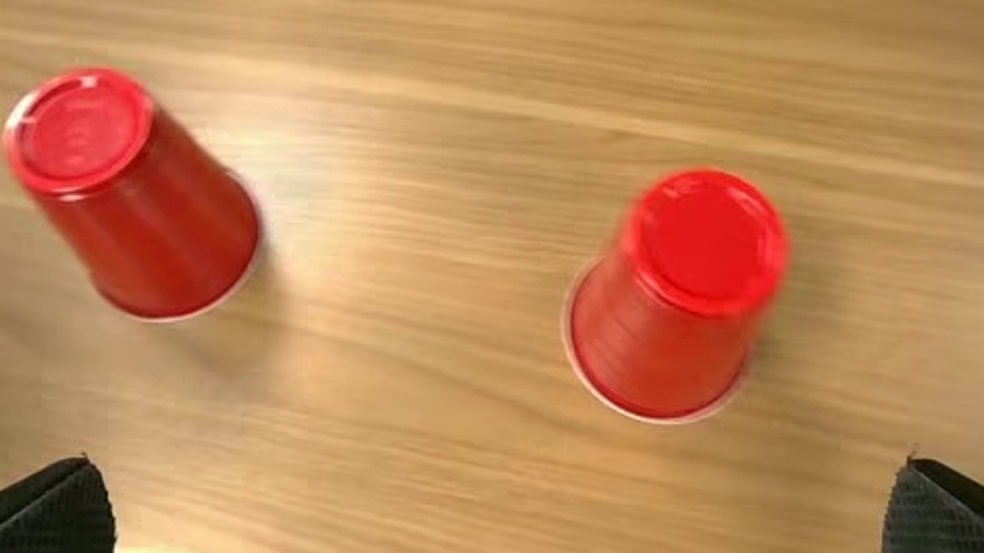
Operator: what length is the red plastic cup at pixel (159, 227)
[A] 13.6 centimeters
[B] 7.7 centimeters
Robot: A
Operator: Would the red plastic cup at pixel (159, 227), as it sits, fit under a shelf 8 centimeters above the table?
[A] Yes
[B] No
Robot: B
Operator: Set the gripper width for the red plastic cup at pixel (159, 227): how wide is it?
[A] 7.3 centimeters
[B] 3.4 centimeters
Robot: A
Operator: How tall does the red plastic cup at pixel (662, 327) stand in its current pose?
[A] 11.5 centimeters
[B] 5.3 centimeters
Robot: A
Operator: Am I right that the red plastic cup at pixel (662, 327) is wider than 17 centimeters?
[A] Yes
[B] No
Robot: B
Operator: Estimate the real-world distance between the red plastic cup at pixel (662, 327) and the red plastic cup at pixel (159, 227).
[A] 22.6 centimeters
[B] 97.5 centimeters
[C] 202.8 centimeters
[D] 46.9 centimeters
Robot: A
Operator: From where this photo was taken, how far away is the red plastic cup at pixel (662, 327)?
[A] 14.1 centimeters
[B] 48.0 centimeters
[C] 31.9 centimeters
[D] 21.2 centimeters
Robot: C
